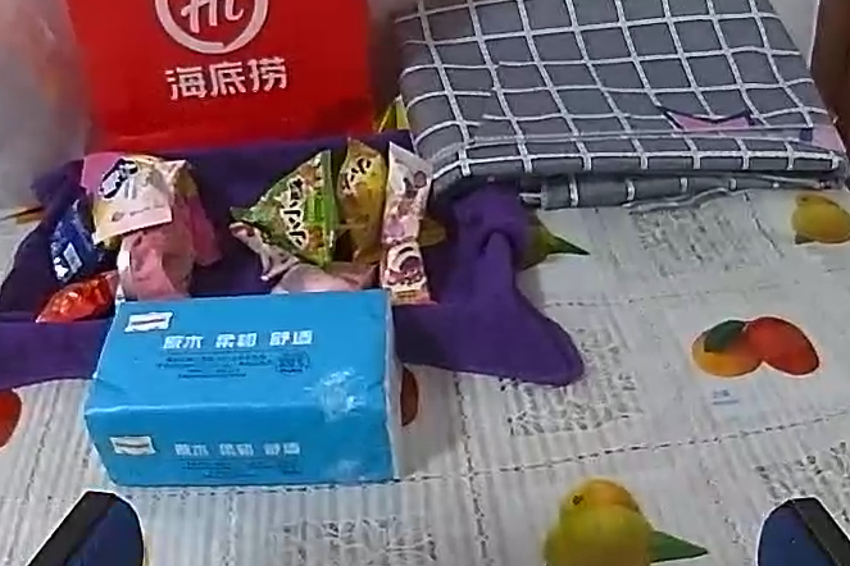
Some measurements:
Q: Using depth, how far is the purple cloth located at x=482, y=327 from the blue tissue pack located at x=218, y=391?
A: 0.151 m
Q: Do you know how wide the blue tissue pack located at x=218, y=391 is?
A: 0.098 m
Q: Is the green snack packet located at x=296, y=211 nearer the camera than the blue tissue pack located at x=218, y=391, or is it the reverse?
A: the blue tissue pack
